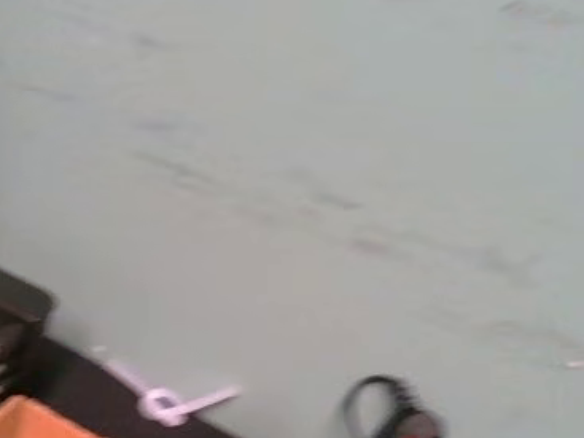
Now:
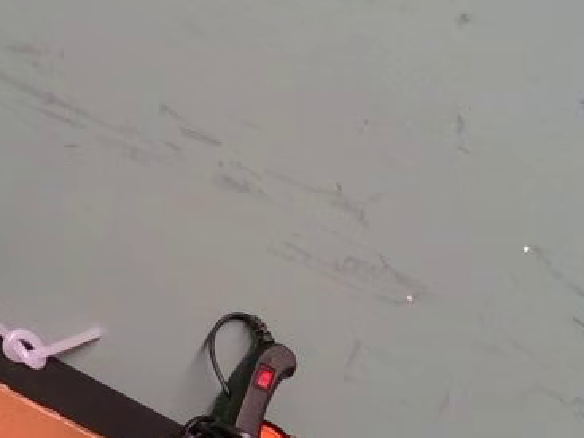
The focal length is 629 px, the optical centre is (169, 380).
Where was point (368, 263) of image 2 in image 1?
[525, 327]
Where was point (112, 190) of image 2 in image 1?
[245, 256]
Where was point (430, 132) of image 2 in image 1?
out of view
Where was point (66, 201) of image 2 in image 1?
[200, 267]
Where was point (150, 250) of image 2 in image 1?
[285, 313]
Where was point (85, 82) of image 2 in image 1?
[216, 154]
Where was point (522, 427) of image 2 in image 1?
out of view
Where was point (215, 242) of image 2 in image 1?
[353, 306]
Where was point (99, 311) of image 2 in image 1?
[235, 370]
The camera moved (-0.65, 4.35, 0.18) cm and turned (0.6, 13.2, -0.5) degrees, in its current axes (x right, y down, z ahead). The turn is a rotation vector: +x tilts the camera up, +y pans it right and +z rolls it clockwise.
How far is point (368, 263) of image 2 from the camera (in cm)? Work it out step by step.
In image 1: (525, 327)
Lens distortion: small
Corrected for the turn = (525, 327) rotated by (-0.6, -13.2, 0.5) degrees = (353, 341)
Shift in y = 341 − 263 = 78 px
Pixels from centre = 341 − 380 = -39 px
Depth = (focal length × move down − pixels from centre × move ahead) / shift = (629 × 4.35 − (-39) × 0.18) / 78 = (2736.15 − (-7.02)) / 78 = 2743.17 / 78 = 35.2 cm
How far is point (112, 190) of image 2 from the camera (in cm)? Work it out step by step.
In image 1: (245, 256)
Lens distortion: small
Corrected for the turn = (245, 256) rotated by (-0.6, -13.2, 0.5) degrees = (100, 263)
Shift in y = 263 − 190 = 73 px
Pixels from centre = 263 − 380 = -117 px
Depth = (focal length × move down − pixels from centre × move ahead) / shift = (629 × 4.35 − (-117) × 0.18) / 73 = (2736.15 − (-21.06)) / 73 = 2757.21 / 73 = 37.8 cm
